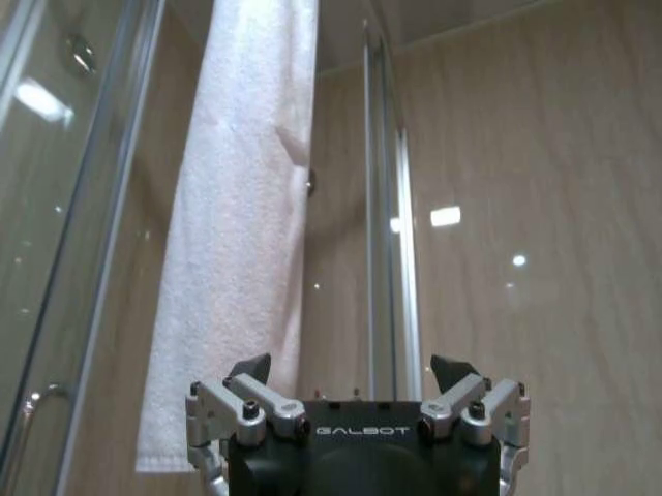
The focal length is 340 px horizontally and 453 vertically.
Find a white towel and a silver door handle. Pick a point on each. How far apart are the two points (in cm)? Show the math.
White towel: at (231, 283), depth: about 41.8 cm
Silver door handle: at (37, 398), depth: about 44.9 cm
Gap across the image: about 29.4 cm
Depth gap = 44.9 - 41.8 = 3.1 cm
Straight-line distance = sqrt(gap across the image^2 + depth gap^2) = sqrt(29.4^2 + 3.1^2) = 29.6 cm
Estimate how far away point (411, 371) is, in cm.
103.2
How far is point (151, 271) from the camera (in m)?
1.15
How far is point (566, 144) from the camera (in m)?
1.12
